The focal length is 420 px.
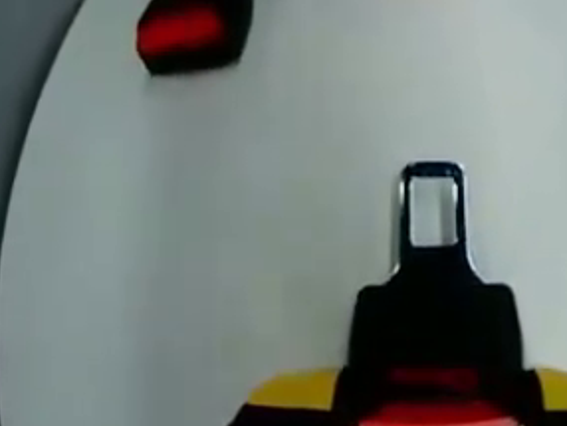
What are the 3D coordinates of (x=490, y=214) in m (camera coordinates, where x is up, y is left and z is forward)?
(-0.001, -0.071, 0.133)

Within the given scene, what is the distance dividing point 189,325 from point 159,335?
15 mm

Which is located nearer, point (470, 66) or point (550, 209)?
point (550, 209)

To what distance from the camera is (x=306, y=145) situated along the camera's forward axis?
16.1 centimetres

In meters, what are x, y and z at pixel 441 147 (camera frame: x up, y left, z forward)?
(0.024, -0.057, 0.145)

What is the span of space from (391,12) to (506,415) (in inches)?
6.63

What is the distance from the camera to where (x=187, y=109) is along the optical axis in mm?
185

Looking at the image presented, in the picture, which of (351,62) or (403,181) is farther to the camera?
(351,62)

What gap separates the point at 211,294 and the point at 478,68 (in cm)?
13.9

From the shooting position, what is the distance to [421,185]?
14.1 centimetres

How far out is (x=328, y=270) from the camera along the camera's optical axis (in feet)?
0.474

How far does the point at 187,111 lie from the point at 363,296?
11.4cm

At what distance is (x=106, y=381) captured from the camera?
0.160m

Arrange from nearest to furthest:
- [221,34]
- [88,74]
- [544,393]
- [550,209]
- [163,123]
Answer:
1. [544,393]
2. [550,209]
3. [221,34]
4. [163,123]
5. [88,74]

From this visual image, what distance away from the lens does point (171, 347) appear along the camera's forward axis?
0.154 meters

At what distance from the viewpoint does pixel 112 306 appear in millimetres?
168

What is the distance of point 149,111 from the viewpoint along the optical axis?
0.192 meters

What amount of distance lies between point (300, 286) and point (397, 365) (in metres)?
0.046

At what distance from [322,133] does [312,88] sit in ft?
0.074

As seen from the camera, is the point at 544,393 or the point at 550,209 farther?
the point at 550,209

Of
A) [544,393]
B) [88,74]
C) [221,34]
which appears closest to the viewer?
[544,393]

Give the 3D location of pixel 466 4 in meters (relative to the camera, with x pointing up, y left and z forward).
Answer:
(0.097, -0.079, 0.161)

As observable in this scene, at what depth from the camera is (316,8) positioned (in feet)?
0.601
